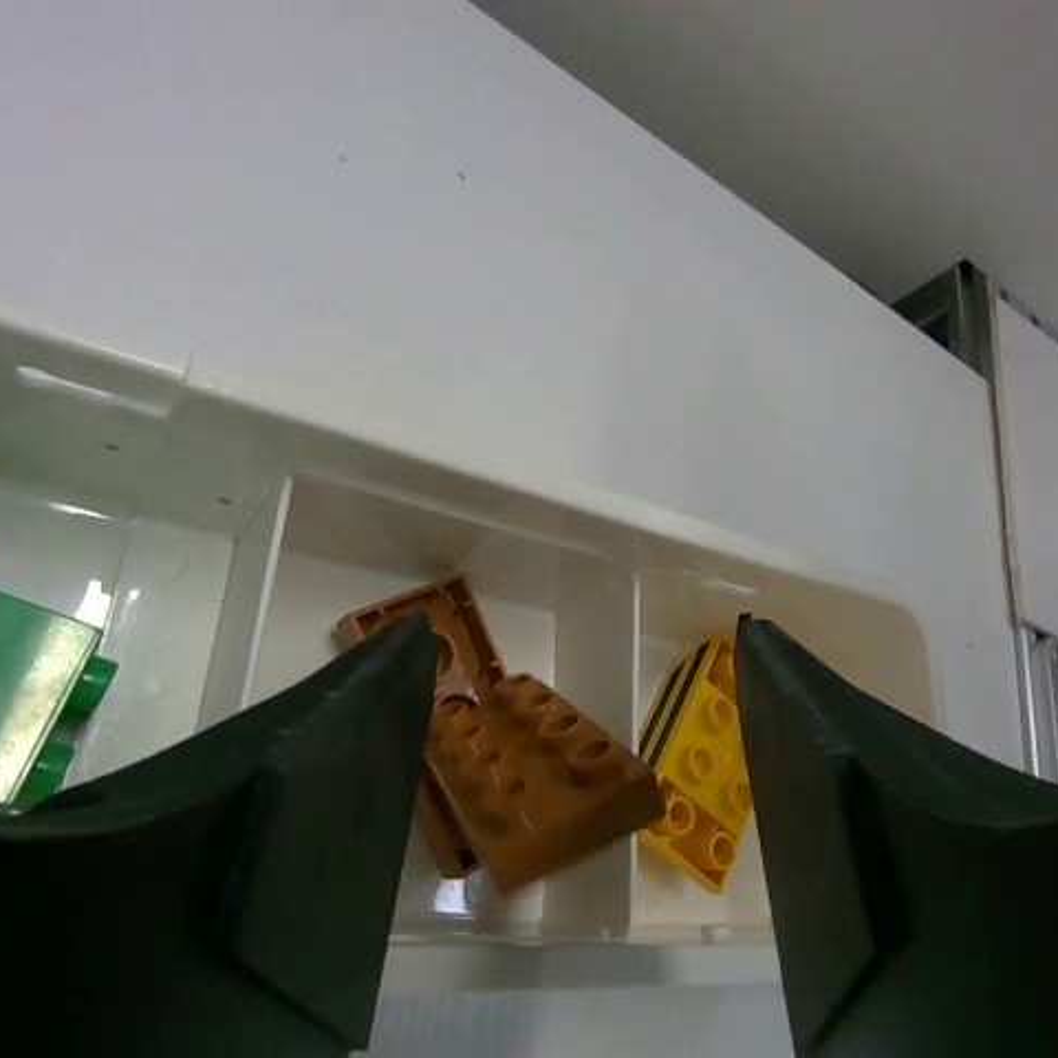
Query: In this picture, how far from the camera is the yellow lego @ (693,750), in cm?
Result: 22.5 centimetres.
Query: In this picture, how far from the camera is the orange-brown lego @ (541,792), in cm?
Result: 16.5 centimetres.
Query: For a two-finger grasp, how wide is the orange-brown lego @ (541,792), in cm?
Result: 3.4 centimetres.
